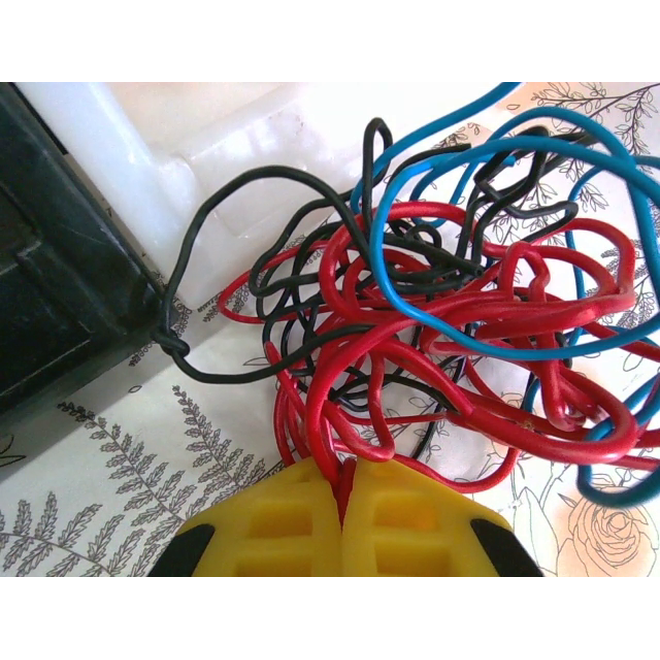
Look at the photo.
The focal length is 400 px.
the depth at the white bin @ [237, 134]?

roughly 128 mm

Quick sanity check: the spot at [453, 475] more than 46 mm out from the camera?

yes

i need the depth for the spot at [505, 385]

roughly 119 mm

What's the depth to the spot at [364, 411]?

roughly 107 mm

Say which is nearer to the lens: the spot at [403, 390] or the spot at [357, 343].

the spot at [357, 343]

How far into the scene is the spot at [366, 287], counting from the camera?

roughly 94 mm

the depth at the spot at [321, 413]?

roughly 79 mm

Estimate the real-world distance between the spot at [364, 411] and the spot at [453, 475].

roughly 31 mm

